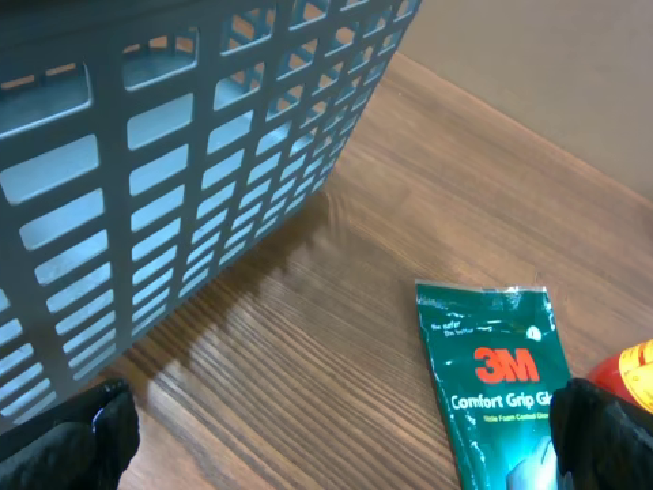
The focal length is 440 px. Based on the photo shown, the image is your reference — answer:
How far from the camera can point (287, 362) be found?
1.088 ft

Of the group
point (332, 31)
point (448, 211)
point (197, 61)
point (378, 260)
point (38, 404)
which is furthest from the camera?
point (448, 211)

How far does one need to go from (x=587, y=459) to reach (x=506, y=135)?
1.994 ft

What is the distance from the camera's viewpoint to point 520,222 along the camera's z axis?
50.5 cm

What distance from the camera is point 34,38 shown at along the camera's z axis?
100mm

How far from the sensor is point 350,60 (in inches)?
9.70

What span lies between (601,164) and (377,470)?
22.48 inches

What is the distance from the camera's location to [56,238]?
151 mm

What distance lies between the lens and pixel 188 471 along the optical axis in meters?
0.274

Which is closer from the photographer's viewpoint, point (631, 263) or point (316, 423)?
point (316, 423)

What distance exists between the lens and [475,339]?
0.368 meters

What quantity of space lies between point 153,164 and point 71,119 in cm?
6.2

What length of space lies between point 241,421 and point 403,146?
0.369 meters

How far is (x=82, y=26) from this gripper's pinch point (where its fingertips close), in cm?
10.6

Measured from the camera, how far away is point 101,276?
0.886 ft

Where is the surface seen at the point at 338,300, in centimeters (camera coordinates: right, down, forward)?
(1.0, 4.7, 37.6)

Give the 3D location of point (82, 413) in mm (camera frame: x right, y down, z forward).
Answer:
(-44, 30, 81)

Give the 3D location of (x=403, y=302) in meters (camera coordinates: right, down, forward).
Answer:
(0.069, 0.052, 0.393)

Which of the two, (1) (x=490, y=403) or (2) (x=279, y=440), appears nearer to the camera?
(2) (x=279, y=440)

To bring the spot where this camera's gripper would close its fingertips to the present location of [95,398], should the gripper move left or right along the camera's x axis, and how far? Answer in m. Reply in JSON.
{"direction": "left", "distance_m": 0.048}

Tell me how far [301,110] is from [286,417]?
20.4 cm

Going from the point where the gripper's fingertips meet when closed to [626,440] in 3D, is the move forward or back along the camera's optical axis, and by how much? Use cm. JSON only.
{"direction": "back", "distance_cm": 2.3}

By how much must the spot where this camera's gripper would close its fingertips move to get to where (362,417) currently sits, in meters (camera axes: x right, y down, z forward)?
(0.022, 0.092, 0.226)

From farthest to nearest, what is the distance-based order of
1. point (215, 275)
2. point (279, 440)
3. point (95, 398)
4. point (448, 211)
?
1. point (448, 211)
2. point (215, 275)
3. point (279, 440)
4. point (95, 398)

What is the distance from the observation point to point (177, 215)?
212 millimetres

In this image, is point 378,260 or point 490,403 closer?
point 490,403

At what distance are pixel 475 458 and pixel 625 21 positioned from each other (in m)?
0.542
